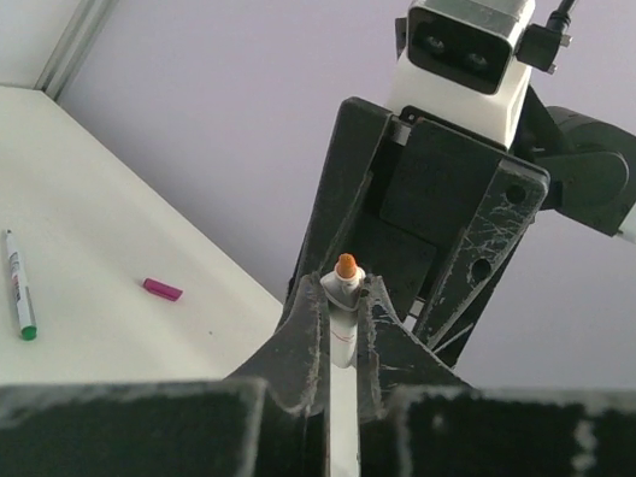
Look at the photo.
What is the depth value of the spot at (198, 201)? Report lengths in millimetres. 795 millimetres
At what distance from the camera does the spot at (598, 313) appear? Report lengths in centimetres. 66.6 centimetres
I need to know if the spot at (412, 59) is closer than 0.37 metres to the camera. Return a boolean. true
